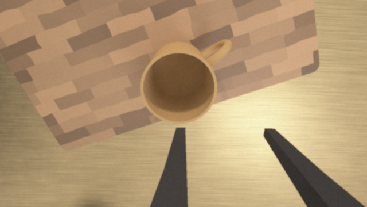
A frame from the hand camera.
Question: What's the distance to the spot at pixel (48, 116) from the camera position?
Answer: 34.7 centimeters.

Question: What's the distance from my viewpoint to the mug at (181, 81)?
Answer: It's about 32.5 centimeters away.

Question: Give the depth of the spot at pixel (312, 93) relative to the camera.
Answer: The camera is 34.3 centimeters from the spot at pixel (312, 93).

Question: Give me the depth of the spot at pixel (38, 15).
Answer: Its depth is about 29.1 centimeters.

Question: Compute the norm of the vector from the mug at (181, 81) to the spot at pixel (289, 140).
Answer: It comes to 22.0 centimeters.

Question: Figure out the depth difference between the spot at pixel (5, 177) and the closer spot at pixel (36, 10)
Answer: Roughly 10.1 centimeters.

